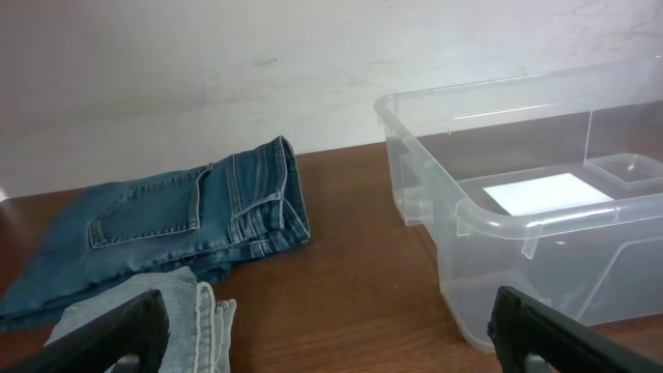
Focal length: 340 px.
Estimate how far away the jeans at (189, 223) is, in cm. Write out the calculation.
Real size ≈ 33.9 cm
Edge pixels: (26, 267), (302, 194)
Size in the image = √((302 - 26)² + (267 - 194)²) = 285 px
Distance = focal length · real size / size in the image = 340 · 33.9 / 285 = 40.4 cm
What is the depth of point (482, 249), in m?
0.197
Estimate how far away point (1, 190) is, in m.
0.613
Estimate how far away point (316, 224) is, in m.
0.436
